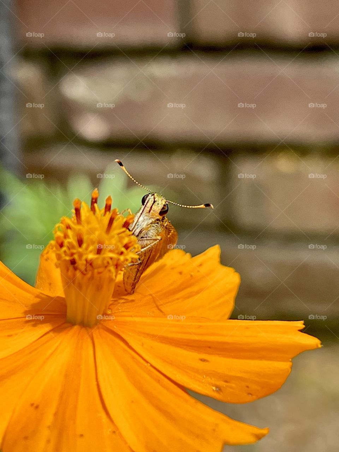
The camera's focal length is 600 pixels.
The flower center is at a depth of 7.0 centimetres.
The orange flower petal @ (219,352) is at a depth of 7.1 centimetres.
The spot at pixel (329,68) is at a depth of 10.2 centimetres.
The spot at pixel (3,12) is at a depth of 10.3 centimetres.
